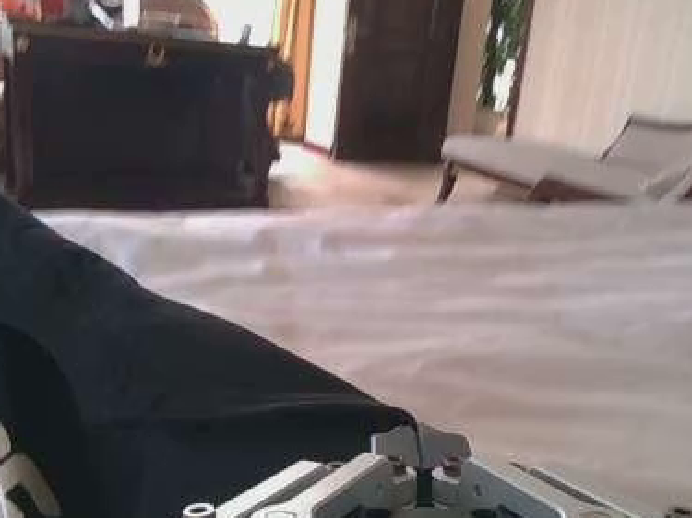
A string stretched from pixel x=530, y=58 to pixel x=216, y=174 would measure two hundred thirteen centimetres.
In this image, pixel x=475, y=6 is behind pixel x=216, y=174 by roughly one hundred fifty-seven centimetres.
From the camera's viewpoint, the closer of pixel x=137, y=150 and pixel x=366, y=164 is pixel x=137, y=150.
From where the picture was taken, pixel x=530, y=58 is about four hundred forty-two centimetres away.
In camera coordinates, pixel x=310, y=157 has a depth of five hundred eight centimetres.
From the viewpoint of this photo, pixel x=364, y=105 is four hundred ninety-three centimetres away.
